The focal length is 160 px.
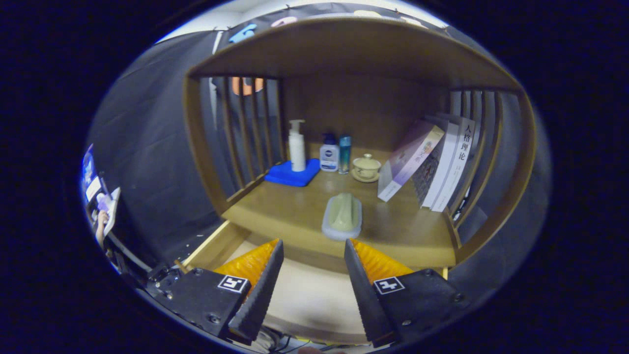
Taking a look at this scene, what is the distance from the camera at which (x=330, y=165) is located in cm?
51.3

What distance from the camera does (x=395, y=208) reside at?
343mm

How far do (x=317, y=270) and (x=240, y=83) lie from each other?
582mm

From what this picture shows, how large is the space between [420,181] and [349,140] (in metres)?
0.249

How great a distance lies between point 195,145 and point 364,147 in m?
0.461

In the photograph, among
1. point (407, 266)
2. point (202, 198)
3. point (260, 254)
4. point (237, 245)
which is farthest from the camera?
point (202, 198)

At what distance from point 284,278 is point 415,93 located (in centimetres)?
65.9

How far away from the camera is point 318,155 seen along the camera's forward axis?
55.4cm

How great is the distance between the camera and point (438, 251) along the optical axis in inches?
8.07

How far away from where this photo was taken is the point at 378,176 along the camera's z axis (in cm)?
45.4

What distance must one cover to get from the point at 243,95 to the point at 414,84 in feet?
1.585

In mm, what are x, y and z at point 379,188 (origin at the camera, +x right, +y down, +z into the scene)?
(163, 29, 407)

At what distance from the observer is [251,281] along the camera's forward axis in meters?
0.070

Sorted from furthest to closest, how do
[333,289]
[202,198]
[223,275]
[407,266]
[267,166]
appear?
[202,198], [267,166], [333,289], [407,266], [223,275]

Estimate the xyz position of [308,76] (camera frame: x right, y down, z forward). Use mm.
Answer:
(-34, -381, 409)

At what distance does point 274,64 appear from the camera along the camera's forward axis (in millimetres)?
267

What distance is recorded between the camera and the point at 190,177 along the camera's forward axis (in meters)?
0.846

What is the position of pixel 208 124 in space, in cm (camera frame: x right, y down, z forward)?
(-78.1, -43.7, 84.4)

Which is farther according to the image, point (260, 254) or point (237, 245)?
point (237, 245)

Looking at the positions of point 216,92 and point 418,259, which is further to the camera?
point 216,92

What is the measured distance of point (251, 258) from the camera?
3.89 inches

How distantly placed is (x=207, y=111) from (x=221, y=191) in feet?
3.060
